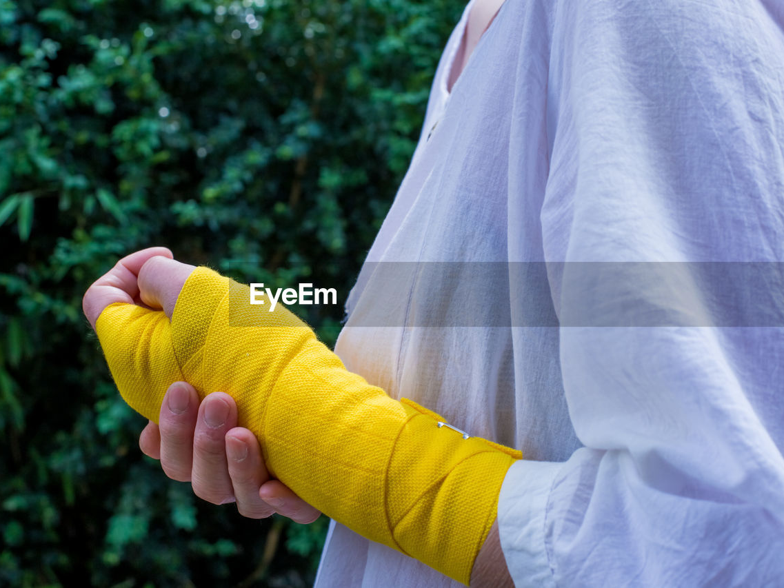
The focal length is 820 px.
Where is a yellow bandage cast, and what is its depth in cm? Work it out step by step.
Position in the image: (314, 420)
Endpoints: (109, 307), (491, 525)
Apparent size = √((491 - 109)² + (525 - 307)²) = 440 px
Physical size ≈ 25.0 cm
Distance from the camera = focal length · physical size / apparent size = 820 · 25.0 / 440 = 46.6 cm
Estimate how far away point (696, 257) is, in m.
0.388
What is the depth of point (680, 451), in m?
0.363
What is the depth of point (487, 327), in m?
0.485
